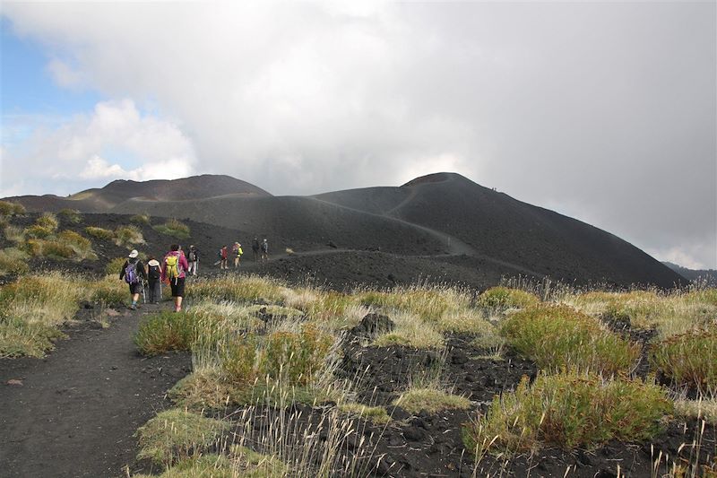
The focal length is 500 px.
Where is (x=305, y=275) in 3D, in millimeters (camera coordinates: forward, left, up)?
(27016, 2904, -2001)

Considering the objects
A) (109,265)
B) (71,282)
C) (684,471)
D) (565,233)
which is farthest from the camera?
(565,233)

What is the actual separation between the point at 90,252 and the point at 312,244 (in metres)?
21.9

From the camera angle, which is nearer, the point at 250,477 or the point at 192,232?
the point at 250,477

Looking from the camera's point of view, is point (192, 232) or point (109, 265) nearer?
point (109, 265)

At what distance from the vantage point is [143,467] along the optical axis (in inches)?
162

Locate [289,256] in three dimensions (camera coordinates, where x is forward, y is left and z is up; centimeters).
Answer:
(3369, 466, -116)

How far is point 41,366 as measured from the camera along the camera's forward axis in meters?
7.44

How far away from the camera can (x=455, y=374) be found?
23.1 feet

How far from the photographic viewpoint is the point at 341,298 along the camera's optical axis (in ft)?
46.8

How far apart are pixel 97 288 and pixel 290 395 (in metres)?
11.6

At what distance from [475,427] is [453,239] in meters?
61.9

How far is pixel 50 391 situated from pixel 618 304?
13099 mm

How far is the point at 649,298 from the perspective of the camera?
46.7 feet

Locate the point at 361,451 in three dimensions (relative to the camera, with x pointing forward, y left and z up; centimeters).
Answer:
(411, -3, -176)

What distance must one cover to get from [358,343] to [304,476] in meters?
5.18

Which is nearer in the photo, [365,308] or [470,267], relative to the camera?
[365,308]

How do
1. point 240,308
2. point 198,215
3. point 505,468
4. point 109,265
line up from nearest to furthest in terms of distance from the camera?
point 505,468 < point 240,308 < point 109,265 < point 198,215

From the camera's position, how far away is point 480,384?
6.59m

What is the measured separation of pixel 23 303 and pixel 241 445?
28.8ft

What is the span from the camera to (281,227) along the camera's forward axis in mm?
59750

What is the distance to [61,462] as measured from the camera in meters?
4.32

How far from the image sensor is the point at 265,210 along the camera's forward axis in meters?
65.1
